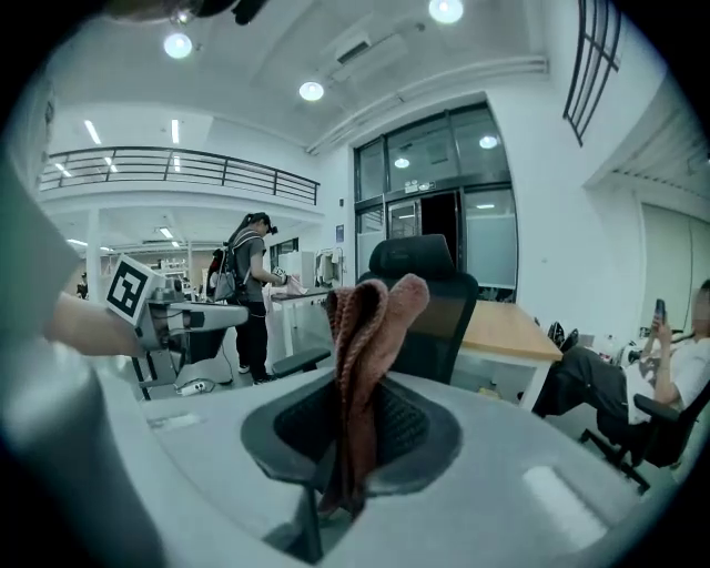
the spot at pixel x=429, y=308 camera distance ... 60 centimetres
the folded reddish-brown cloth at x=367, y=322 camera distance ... 8 centimetres
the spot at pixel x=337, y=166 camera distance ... 386 centimetres
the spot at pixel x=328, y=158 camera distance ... 403 centimetres
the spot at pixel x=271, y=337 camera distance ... 228 centimetres
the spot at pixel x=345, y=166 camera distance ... 371 centimetres
